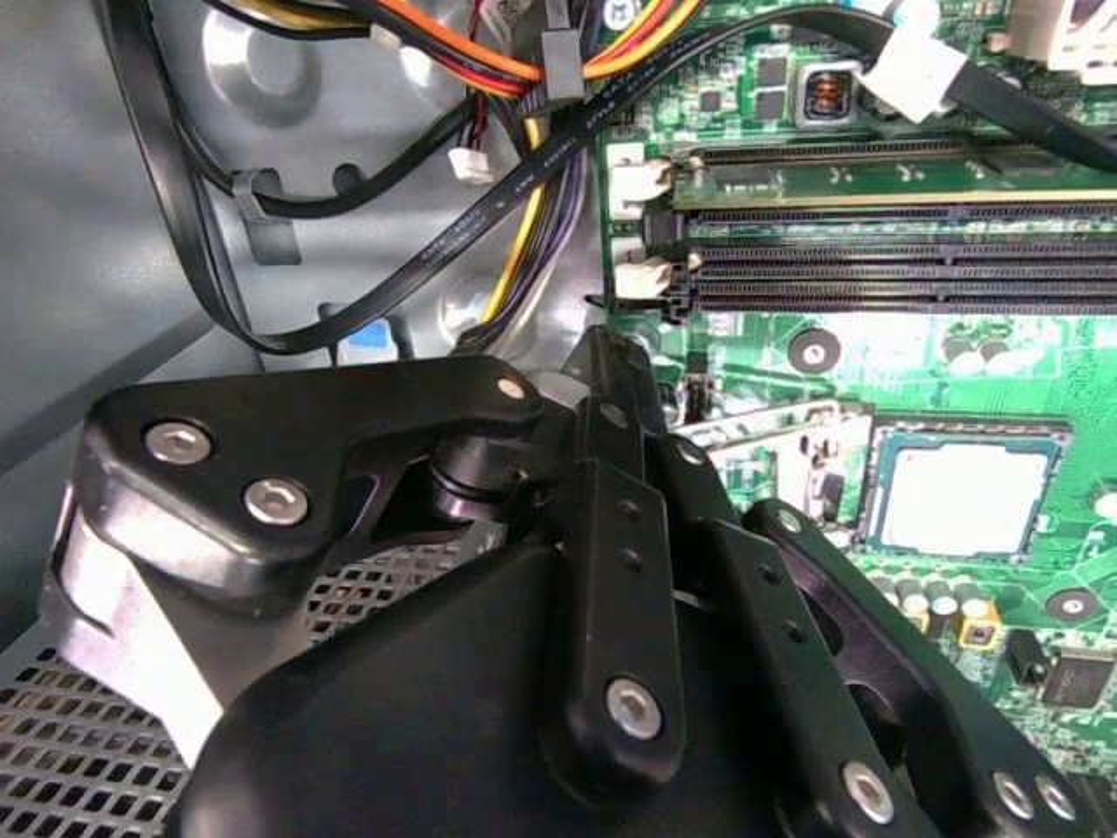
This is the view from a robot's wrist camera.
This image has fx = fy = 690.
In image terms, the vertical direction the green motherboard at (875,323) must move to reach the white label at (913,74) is up.
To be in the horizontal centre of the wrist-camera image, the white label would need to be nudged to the left.
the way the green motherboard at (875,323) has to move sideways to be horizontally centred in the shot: left.
